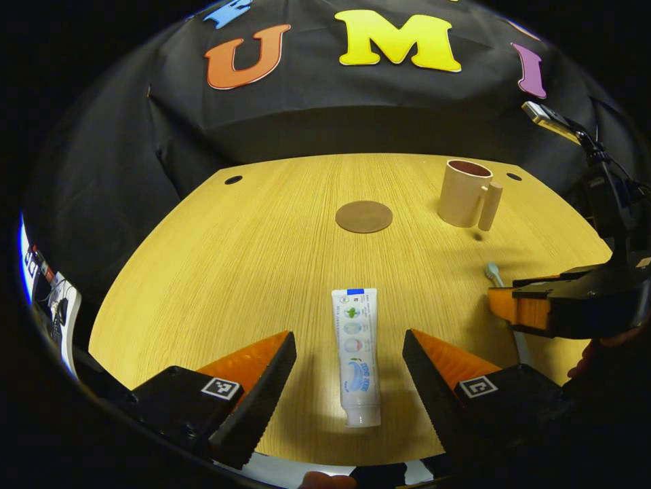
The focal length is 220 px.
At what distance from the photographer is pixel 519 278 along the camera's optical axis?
193mm

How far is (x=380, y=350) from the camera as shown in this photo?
17.0 centimetres

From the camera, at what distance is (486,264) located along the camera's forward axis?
22.1cm

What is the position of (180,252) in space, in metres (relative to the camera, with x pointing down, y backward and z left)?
(0.013, -0.317, 0.255)

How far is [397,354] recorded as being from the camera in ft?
0.537

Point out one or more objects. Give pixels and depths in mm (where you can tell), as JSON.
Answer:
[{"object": "desk", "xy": [245, 244], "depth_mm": 311}, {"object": "toothpaste", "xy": [356, 353]}, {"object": "round brown coaster", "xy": [363, 216], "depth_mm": 324}]

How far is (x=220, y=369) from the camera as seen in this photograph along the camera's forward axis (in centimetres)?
8.8

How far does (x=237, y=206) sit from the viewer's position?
0.412 metres

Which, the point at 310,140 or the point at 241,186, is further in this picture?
the point at 310,140

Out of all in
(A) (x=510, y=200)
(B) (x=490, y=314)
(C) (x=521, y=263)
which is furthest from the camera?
(A) (x=510, y=200)

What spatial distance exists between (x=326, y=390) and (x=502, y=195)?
0.502m

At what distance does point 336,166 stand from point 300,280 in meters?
0.374

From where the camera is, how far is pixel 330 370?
16.2 centimetres

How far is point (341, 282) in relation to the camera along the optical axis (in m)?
0.237

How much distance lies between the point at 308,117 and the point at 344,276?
52.5 centimetres

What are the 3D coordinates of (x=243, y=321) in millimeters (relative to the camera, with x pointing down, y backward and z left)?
(93, -211, 91)

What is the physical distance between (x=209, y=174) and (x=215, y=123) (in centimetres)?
20.8

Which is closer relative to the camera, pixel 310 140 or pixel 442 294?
pixel 442 294
